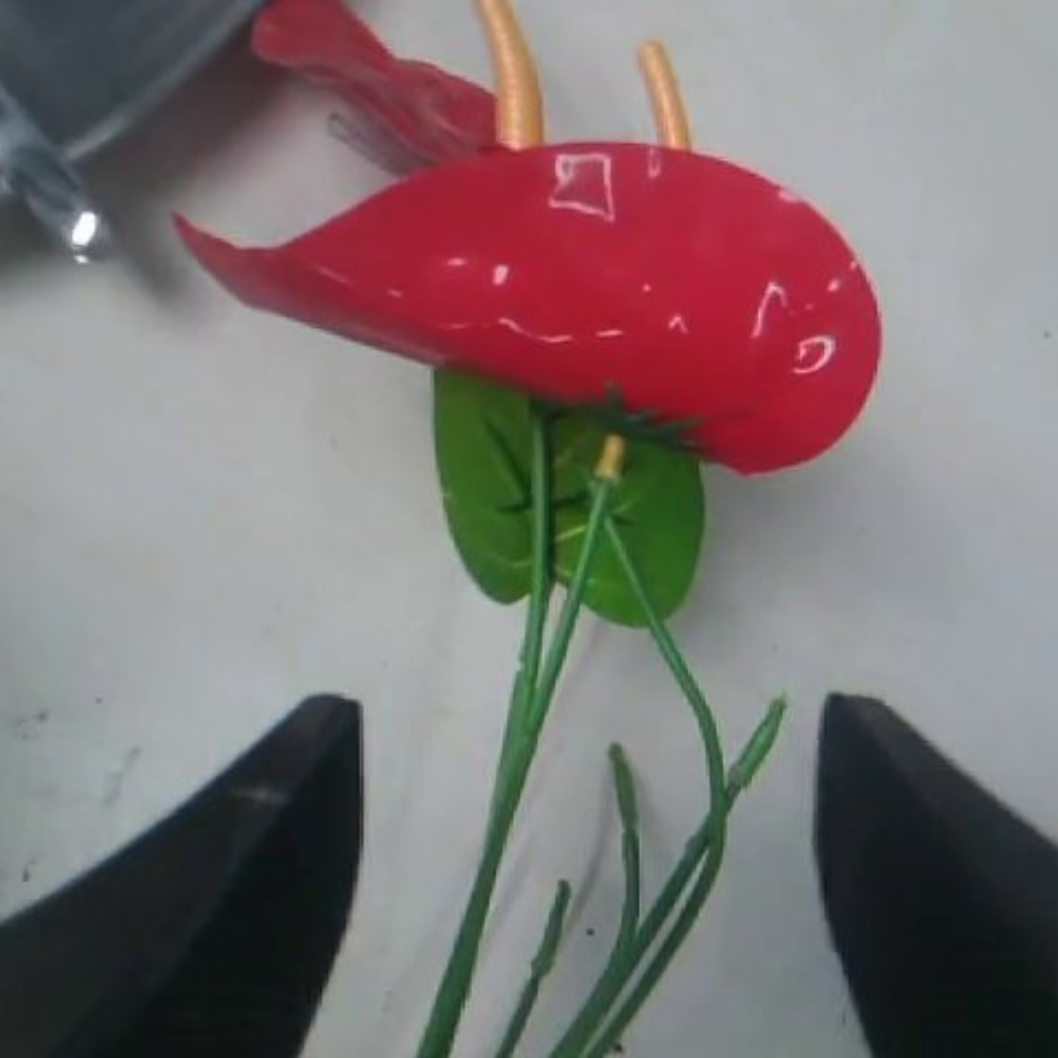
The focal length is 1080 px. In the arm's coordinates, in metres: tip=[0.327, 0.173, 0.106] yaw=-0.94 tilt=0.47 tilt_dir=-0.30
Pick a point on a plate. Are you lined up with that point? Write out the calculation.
Plate: pixel (87, 65)
Where the gripper would land: (369, 584)
Offset right in the picture ≈ -0.052 m
Offset up in the picture ≈ 0.100 m
Picture right, in the arm's axes = (cos(yaw), sin(yaw)) = (cos(-0.94), sin(-0.94)) = (0.590, -0.808)
Picture up, in the arm's axes = (-sin(yaw), cos(yaw)) = (0.808, 0.590)
Move = offset right × picture right + offset up × picture up = -0.052 × (0.590, -0.808) + 0.100 × (0.808, 0.590) = (0.050, 0.101) m
Goal = tip + move = (0.327, 0.173) + (0.050, 0.101) = (0.377, 0.274) m
Distance to move = √(0.050² + 0.101²) = 0.113 m
Lined up (within 0.02 m)? 0.113 ≥ 0.02, so no
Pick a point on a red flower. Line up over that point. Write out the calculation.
Red flower: pixel (660, 281)
Where the gripper would land: (369, 584)
Offset right in the picture ≈ 0.024 m
Offset up in the picture ≈ 0.059 m
Picture right, in the arm's axes = (cos(yaw), sin(yaw)) = (cos(-0.94), sin(-0.94)) = (0.590, -0.808)
Picture up, in the arm's axes = (-sin(yaw), cos(yaw)) = (0.808, 0.590)
Move = offset right × picture right + offset up × picture up = 0.024 × (0.590, -0.808) + 0.059 × (0.808, 0.590) = (0.062, 0.015) m
Goal = tip + move = (0.327, 0.173) + (0.062, 0.015) = (0.389, 0.188) m
Distance to move = √(0.062² + 0.015²) = 0.064 m
Lined up before moving (within 0.02 m)? 0.064 ≥ 0.02, so no
